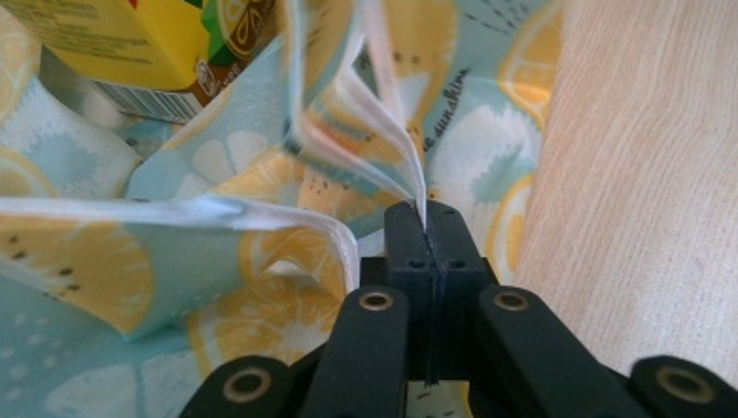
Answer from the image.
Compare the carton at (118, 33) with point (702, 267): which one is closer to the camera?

the carton at (118, 33)

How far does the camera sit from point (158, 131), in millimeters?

143 millimeters

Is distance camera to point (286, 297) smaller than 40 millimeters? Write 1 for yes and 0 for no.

0

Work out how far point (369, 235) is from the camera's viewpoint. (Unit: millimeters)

107 millimeters

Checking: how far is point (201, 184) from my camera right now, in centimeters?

12.7 centimeters

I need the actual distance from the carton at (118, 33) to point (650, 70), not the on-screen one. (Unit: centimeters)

16.9 centimeters

